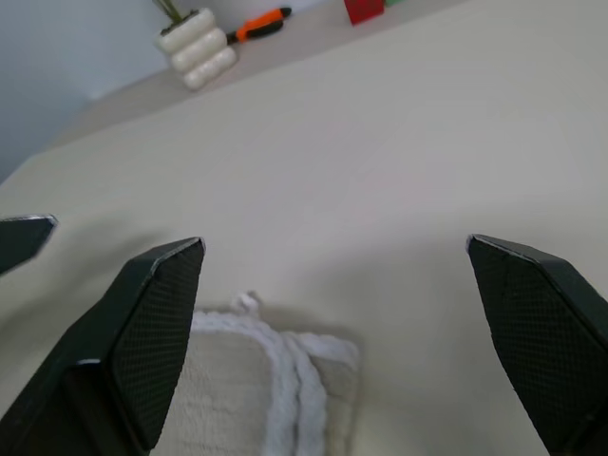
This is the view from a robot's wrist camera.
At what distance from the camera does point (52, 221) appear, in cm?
Approximately 21.2 cm
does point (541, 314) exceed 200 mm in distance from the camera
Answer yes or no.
No
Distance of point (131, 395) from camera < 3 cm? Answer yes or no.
No
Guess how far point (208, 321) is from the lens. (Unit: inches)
Approximately 8.6 in
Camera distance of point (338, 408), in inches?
Approximately 6.0 in
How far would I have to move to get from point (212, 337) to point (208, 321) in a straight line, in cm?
Approximately 1.3 cm
